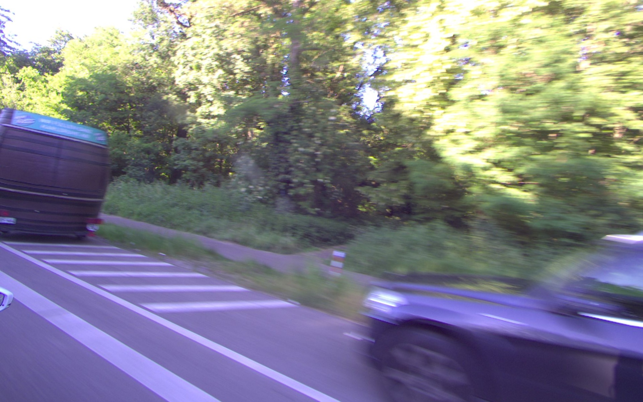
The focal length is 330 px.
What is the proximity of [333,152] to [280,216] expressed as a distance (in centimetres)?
336

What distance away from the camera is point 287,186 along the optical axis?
1403 centimetres

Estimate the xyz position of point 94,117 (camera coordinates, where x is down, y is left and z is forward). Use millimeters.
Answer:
(-6117, 15584, 22590)

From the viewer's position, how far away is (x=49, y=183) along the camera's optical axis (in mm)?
6975

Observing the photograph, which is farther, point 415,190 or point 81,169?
point 415,190

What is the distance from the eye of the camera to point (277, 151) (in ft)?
45.1

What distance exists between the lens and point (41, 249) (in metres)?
6.74

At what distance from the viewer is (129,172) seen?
19512 mm

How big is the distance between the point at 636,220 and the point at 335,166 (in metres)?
9.46

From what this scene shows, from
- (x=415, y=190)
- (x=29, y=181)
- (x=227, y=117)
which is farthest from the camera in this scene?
(x=415, y=190)

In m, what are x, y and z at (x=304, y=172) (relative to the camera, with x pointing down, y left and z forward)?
(-1.46, 0.74, 13.26)

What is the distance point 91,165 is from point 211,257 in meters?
3.38

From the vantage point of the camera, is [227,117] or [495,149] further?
[227,117]

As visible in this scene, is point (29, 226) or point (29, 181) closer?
point (29, 181)

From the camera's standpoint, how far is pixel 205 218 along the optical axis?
1333cm

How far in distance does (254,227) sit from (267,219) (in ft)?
1.98

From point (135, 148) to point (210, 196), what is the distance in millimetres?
9411

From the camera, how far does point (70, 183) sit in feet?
23.8

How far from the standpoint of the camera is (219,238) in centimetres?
1158

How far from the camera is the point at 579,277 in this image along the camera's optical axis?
2205 millimetres

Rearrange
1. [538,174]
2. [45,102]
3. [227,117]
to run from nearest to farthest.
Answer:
[538,174]
[227,117]
[45,102]

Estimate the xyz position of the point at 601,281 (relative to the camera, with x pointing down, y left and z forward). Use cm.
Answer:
(46, -185, 220)

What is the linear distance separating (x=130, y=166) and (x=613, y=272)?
74.9 ft
